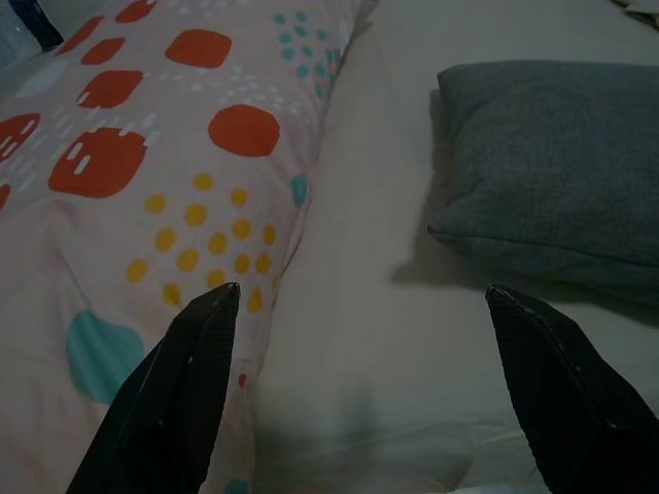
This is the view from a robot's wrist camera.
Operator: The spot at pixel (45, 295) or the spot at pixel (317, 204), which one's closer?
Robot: It looks like the spot at pixel (45, 295) is nearer.
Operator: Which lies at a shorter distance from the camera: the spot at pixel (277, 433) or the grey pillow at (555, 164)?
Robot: The grey pillow at (555, 164) sits closer.
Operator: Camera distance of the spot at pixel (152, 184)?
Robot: Approximately 29.2 centimeters.
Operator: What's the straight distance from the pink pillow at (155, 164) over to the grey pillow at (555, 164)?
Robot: Roughly 27.7 centimeters in a straight line.
